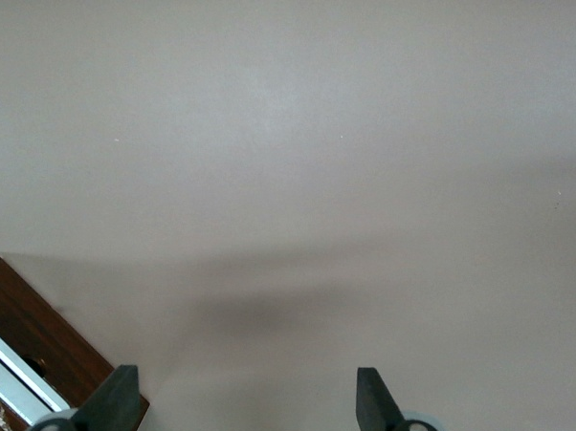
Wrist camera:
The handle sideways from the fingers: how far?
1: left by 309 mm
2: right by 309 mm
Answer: 1
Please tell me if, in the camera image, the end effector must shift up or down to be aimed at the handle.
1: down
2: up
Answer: 1
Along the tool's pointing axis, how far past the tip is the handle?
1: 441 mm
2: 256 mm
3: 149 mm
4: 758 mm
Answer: 2
